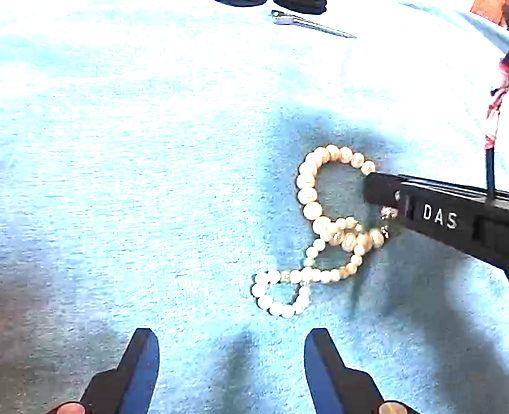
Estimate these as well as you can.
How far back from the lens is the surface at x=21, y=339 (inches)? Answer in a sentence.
The surface at x=21, y=339 appears at a camera distance of 4.9 inches.
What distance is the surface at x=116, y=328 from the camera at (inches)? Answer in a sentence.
Relative to the camera, the surface at x=116, y=328 sits at a depth of 5.5 inches.
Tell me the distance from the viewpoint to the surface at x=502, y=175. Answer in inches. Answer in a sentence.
From the lens, the surface at x=502, y=175 is about 10.6 inches away.
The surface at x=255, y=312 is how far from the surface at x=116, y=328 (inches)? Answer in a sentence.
In the real scene, the surface at x=116, y=328 and the surface at x=255, y=312 are separated by 2.3 inches, point to point.
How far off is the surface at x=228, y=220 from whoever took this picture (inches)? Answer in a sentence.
The depth of the surface at x=228, y=220 is 7.2 inches.
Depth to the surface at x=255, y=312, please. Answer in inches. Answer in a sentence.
The distance from the camera to the surface at x=255, y=312 is 6.3 inches.
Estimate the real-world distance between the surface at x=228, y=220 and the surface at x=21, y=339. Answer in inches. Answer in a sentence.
From the surface at x=228, y=220 to the surface at x=21, y=339 it is 4.3 inches.
